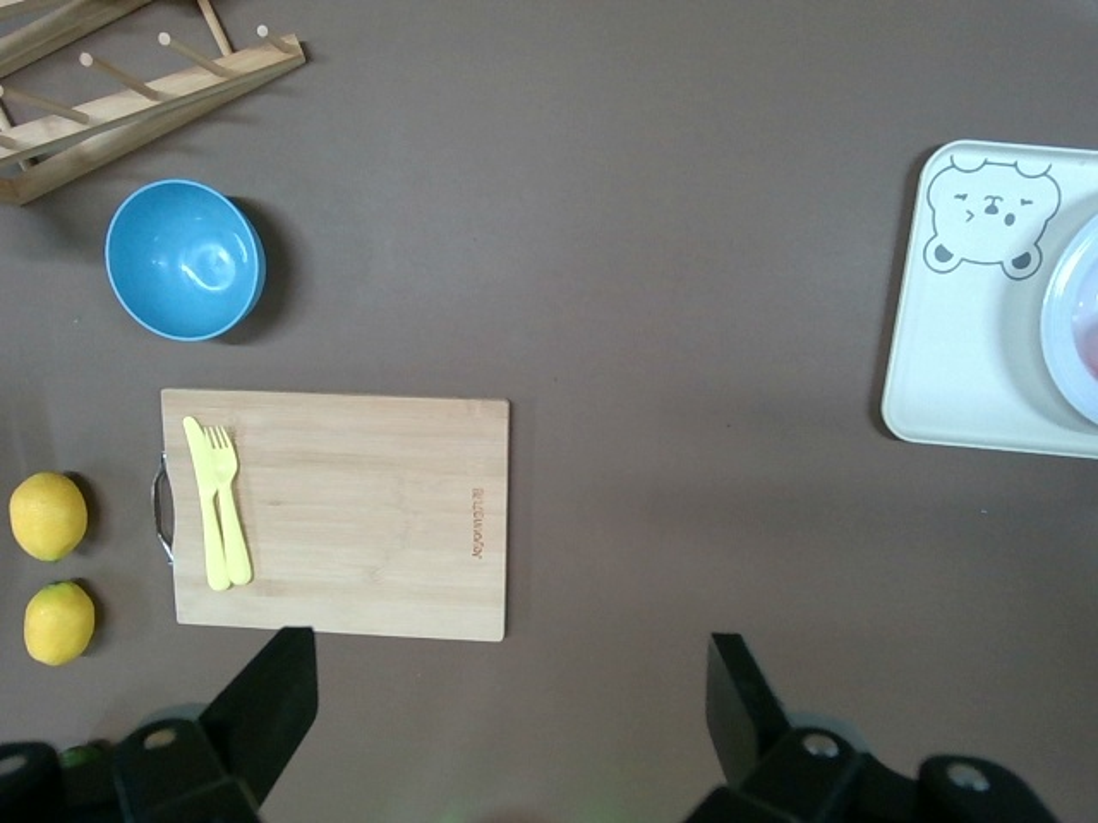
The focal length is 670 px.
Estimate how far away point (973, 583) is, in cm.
63.8
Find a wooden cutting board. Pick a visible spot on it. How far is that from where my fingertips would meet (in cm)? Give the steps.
Where the fingertips would meet: pixel (512, 670), depth ≈ 16.4 cm
Wooden cutting board: pixel (371, 498), depth ≈ 63.1 cm
Ahead = object depth − fingertip depth = 63.1 − 16.4 = 46.7 cm
Right of the fingertips ≈ -16.3 cm
Down from the fingertips ≈ 1.3 cm
Straight-line distance = √(ahead² + right² + down²) = √(46.7² + (-16.3)² + 1.3²) = 49.5 cm
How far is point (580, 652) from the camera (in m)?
0.664
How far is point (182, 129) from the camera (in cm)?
59.5
